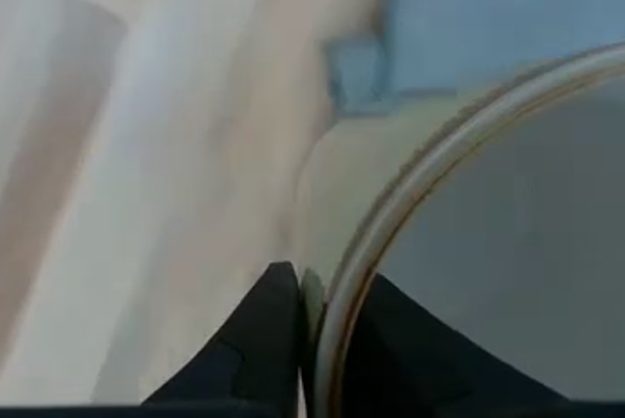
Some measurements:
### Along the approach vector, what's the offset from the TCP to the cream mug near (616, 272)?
1.1cm.

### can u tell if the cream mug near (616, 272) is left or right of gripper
Right.

